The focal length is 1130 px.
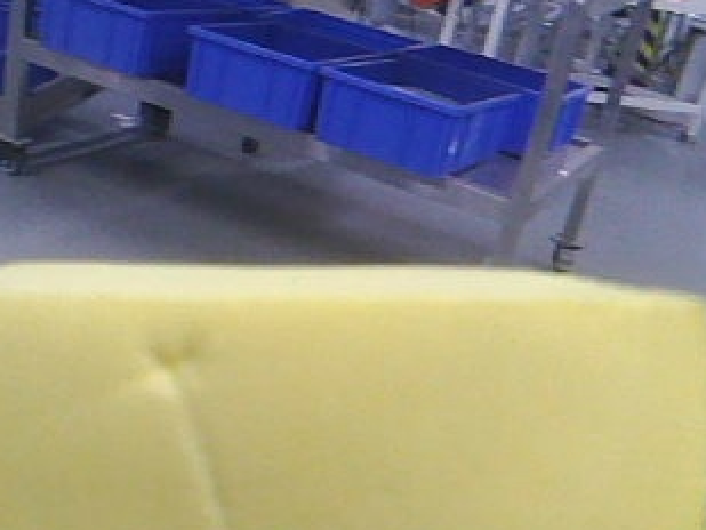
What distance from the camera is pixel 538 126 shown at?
2.374 m

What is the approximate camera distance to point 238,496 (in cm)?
7.7

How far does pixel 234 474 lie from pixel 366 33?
292.2 cm

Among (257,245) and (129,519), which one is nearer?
(129,519)

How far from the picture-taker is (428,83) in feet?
9.247

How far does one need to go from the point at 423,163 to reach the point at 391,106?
5.47 inches

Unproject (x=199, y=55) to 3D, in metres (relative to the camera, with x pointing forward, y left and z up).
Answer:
(2.571, 0.350, 0.479)

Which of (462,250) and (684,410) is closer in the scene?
(684,410)

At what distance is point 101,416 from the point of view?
7.7 centimetres

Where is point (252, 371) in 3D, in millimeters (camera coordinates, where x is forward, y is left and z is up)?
(77, 7, -7)

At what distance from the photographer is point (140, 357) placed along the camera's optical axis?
7.7cm

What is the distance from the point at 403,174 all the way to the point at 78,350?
239.6cm

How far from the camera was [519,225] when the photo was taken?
2.442 meters

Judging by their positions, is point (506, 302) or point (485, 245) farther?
point (485, 245)

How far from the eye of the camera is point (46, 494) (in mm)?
77

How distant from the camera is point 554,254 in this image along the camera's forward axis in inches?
121.18

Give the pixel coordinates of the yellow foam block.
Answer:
(293, 512)
